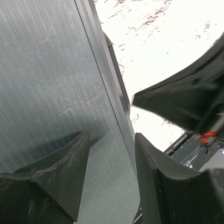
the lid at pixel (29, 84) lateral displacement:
Left by 5 cm.
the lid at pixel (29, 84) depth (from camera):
12 cm.
